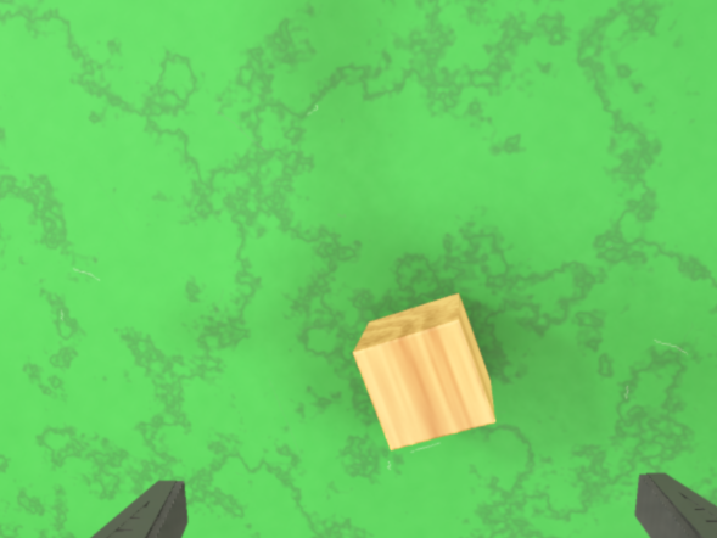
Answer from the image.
depth of the block at (x=425, y=373)
A rough figure will do. Spell it out.
Answer:
one hundred seventy millimetres
Estimate the real-world distance between the surface at (x=625, y=40) and the block at (x=425, y=373). A rough figure will do. Spell it out.
Answer:
one hundred fifteen millimetres
How far back from the lens is the surface at (x=457, y=290)? A rough figure will do. Spell it out.
Answer:
one hundred ninety-seven millimetres
Please tell me the depth of the surface at (x=625, y=40) as seen from the camera. A rough figure will do. Spell it out.
Answer:
one hundred seventy-three millimetres
dist the surface at (x=328, y=364) to the surface at (x=567, y=357)? A rough figure will do. Spell it out.
Answer:
eighty-three millimetres
